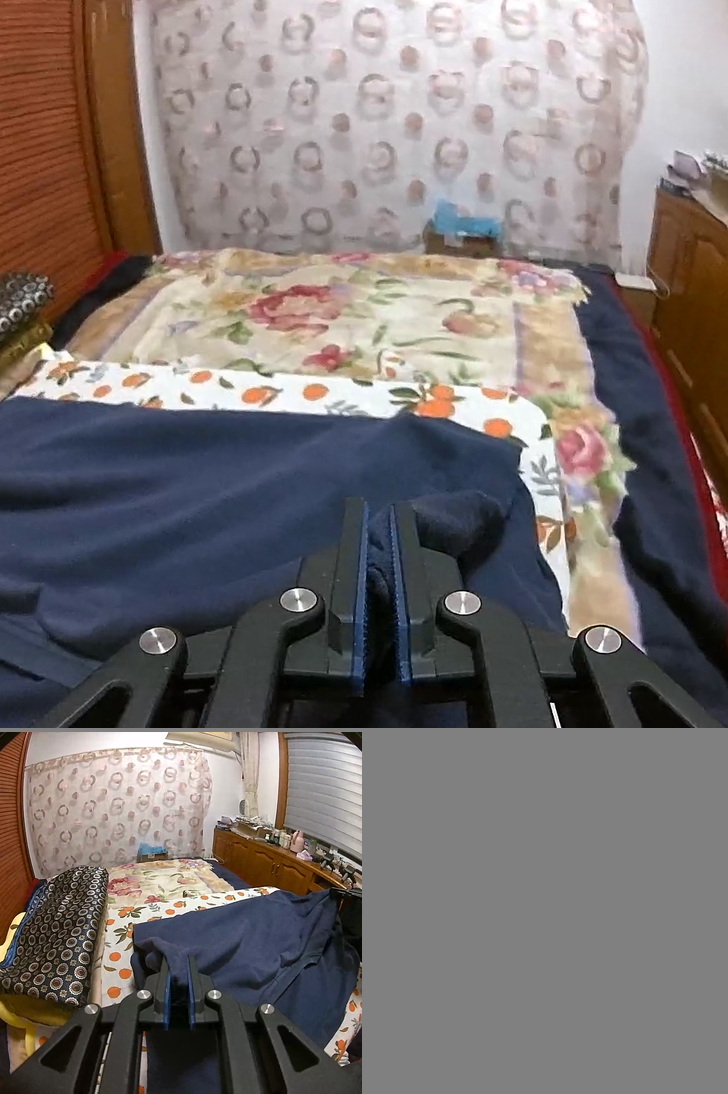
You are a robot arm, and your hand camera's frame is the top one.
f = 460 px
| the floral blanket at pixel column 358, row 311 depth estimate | 44.3 inches |
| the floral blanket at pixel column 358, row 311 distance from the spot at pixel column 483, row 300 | 12.7 inches |
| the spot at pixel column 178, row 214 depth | 87.2 inches |
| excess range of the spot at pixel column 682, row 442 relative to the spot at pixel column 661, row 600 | 8.9 inches |
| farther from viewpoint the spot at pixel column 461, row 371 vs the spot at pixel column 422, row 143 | the spot at pixel column 422, row 143 |
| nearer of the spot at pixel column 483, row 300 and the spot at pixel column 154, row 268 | the spot at pixel column 483, row 300 |
